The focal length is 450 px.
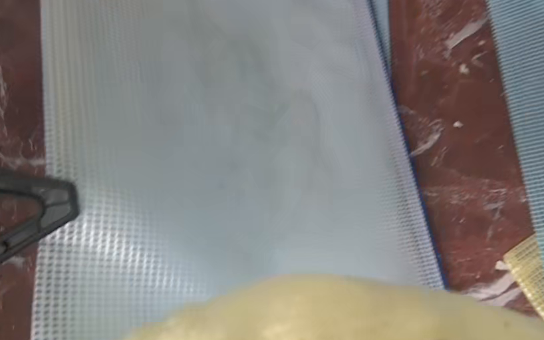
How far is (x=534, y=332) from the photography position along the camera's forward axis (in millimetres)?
79

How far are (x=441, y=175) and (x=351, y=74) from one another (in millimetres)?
111

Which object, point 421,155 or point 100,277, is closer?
point 100,277

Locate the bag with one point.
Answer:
(205, 96)

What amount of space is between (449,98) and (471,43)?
0.141ft

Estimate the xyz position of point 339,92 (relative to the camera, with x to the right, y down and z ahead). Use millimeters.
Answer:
(59, -59, 377)

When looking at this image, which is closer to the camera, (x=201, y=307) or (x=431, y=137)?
(x=201, y=307)

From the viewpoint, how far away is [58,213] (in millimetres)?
227

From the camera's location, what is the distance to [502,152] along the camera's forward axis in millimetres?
306

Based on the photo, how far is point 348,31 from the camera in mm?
385

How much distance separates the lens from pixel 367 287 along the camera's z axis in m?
0.078

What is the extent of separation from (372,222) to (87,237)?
0.660 ft

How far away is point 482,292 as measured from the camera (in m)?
0.294

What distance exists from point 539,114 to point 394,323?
0.288 m

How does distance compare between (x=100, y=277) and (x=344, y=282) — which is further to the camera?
(x=100, y=277)

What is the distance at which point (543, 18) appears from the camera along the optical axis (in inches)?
12.24

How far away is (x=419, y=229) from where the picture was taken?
322 mm

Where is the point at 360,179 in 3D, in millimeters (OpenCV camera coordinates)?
(72, 8, 353)
